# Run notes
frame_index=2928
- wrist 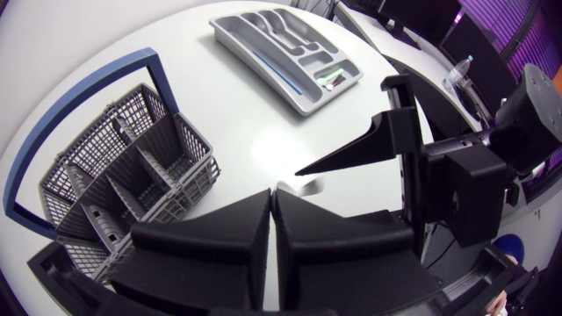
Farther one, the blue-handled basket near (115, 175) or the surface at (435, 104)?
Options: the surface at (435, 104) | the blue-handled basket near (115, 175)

the surface at (435, 104)

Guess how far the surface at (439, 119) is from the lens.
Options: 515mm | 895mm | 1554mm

1554mm

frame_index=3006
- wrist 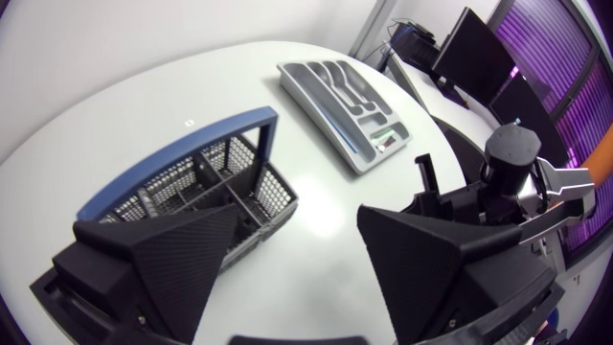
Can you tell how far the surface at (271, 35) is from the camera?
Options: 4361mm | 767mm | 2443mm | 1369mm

767mm

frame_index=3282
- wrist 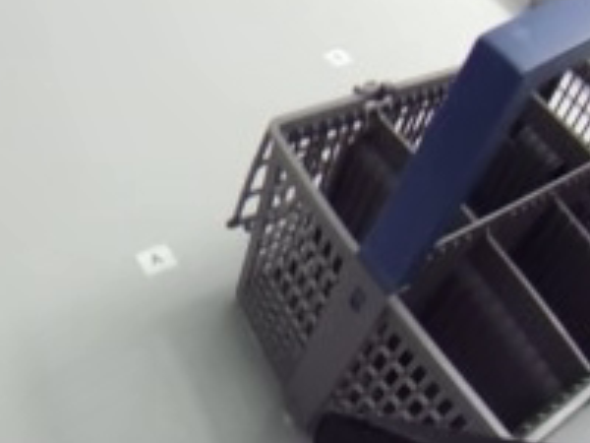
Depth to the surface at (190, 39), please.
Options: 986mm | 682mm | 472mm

472mm

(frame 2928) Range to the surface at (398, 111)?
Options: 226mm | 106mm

106mm

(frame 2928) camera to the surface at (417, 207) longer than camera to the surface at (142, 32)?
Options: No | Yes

No

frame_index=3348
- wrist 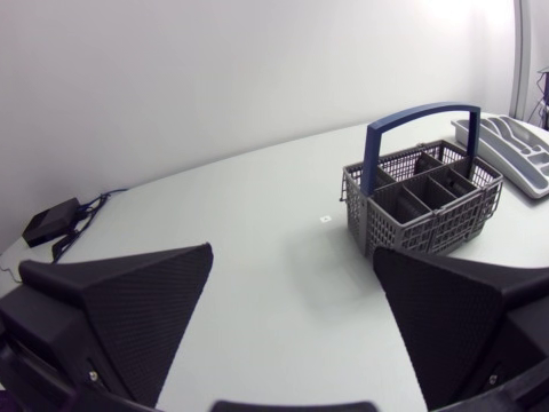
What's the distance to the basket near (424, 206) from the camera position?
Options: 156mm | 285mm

285mm

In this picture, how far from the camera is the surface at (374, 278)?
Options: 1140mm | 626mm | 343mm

343mm

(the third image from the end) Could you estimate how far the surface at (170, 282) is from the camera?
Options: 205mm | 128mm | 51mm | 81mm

51mm

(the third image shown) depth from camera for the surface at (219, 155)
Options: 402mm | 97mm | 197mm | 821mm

402mm

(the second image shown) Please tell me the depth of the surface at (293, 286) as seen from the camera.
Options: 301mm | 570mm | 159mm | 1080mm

301mm

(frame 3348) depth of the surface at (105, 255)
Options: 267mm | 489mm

489mm

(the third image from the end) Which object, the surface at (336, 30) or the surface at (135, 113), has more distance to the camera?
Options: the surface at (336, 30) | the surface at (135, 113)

the surface at (336, 30)

